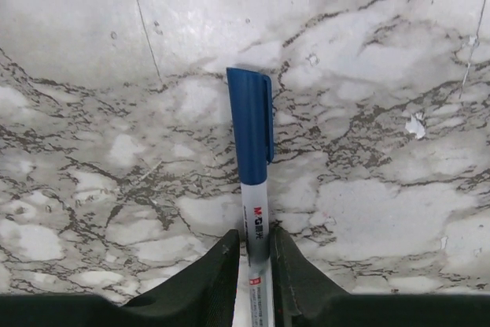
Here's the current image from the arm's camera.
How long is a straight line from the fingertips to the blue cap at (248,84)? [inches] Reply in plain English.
It measures 2.6 inches.
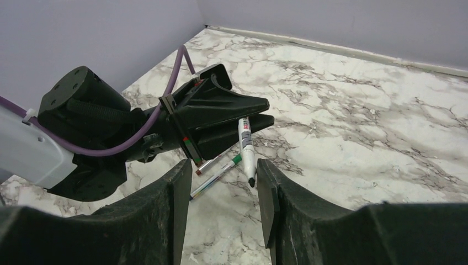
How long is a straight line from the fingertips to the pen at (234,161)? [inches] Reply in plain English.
It measures 11.0 inches.
